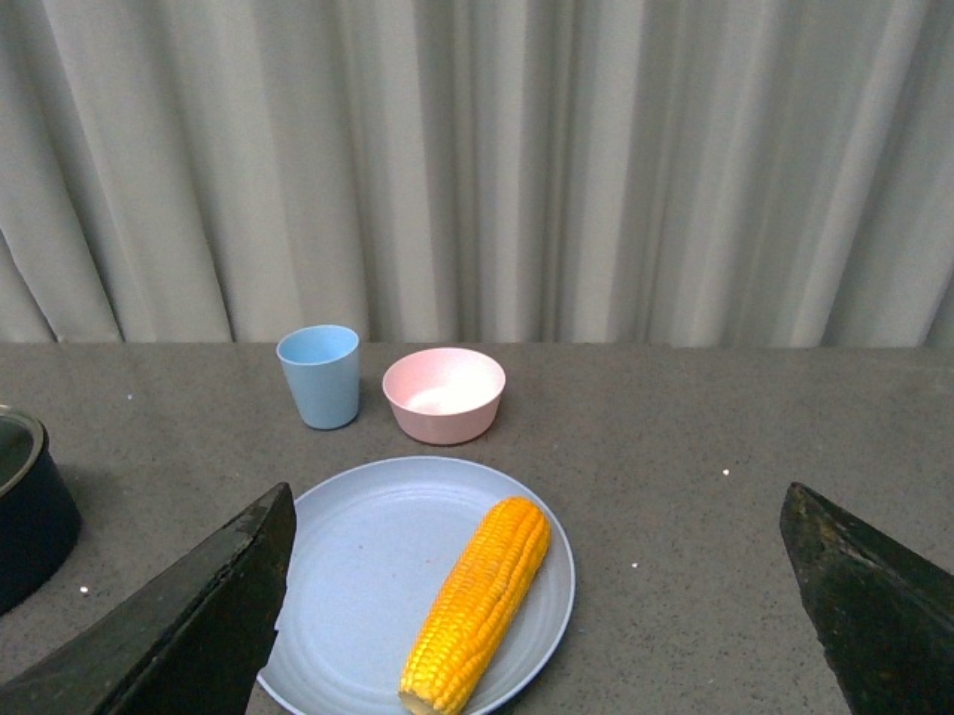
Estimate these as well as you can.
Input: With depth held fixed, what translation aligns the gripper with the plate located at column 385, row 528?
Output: 3 in to the left, 11 in down
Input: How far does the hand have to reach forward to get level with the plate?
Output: 10 in
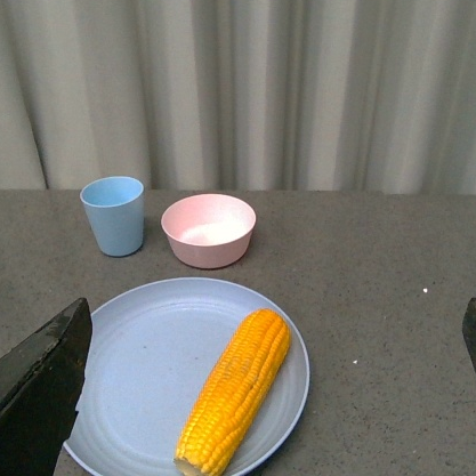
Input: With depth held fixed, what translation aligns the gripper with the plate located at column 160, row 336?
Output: 3 in to the left, 11 in down
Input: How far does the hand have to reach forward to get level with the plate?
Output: 10 in
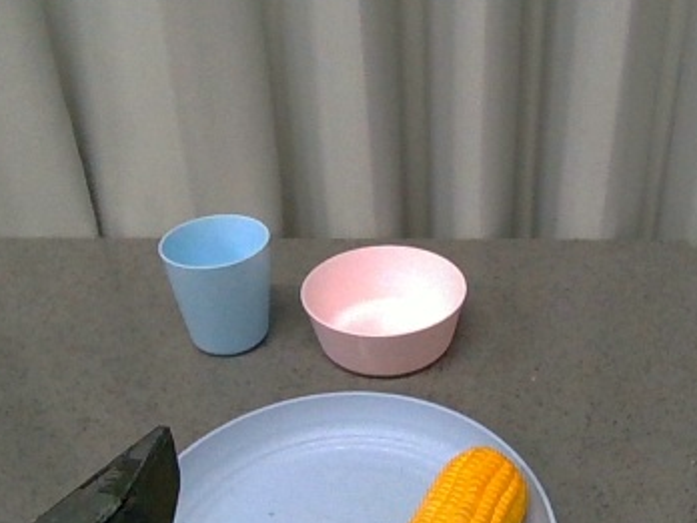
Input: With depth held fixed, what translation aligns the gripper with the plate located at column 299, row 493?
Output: 3 in to the left, 11 in down
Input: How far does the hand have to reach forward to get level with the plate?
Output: 10 in
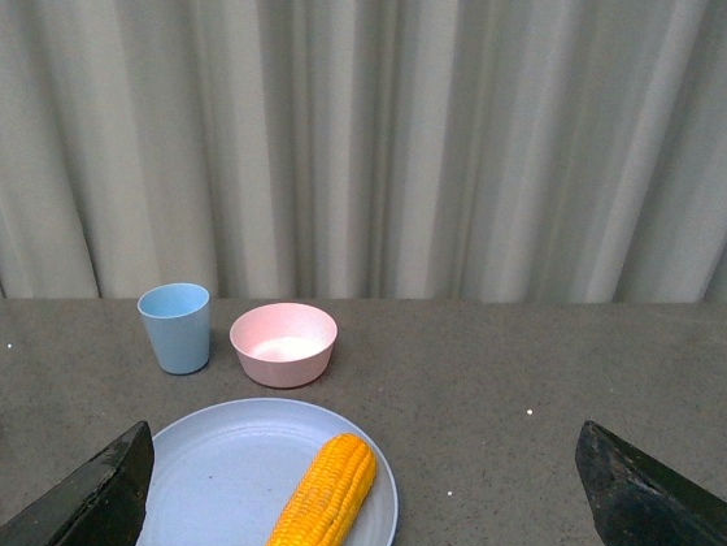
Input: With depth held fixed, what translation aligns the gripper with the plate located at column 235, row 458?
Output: 3 in to the left, 11 in down
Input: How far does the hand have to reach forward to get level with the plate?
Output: 10 in
